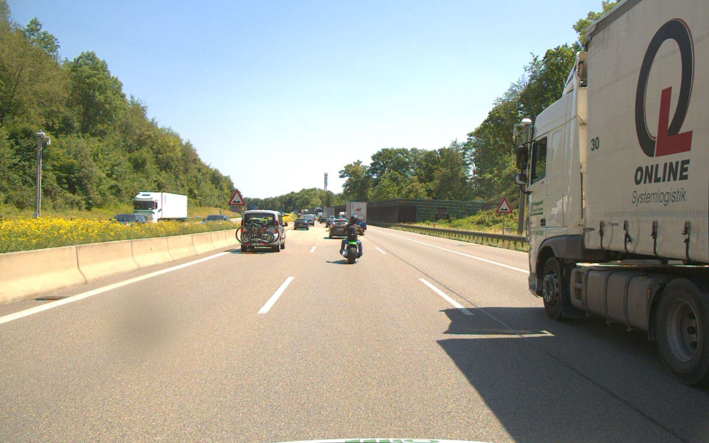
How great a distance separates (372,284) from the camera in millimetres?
14232

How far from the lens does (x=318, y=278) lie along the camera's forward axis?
15.4m

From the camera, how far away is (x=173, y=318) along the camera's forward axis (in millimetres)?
9094

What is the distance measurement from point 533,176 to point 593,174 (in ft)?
7.58

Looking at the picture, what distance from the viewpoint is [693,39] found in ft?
18.7

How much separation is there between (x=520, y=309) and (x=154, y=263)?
39.0 feet

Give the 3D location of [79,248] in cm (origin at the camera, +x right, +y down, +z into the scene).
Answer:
(-629, 65, 1336)

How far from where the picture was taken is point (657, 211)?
6432 millimetres

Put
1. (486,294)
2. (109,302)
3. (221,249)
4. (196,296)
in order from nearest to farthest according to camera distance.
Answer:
(109,302)
(196,296)
(486,294)
(221,249)

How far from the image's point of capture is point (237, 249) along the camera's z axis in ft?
94.8

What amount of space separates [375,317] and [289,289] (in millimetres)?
3782

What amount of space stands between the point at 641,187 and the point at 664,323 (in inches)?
57.0

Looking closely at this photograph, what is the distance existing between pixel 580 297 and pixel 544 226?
1936 mm

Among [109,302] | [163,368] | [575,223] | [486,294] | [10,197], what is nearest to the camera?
[163,368]

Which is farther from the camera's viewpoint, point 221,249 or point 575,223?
point 221,249

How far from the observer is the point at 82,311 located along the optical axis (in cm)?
962

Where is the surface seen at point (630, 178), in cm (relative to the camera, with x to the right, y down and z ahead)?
(333, -46, 736)

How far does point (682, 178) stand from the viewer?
5.90m

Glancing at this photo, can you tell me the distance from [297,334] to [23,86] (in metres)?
76.2

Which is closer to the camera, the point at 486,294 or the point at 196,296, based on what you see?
the point at 196,296

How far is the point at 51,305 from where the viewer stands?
33.8ft

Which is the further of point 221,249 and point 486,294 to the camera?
point 221,249

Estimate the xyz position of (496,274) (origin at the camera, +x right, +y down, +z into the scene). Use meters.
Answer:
(4.05, 1.59, 17.66)
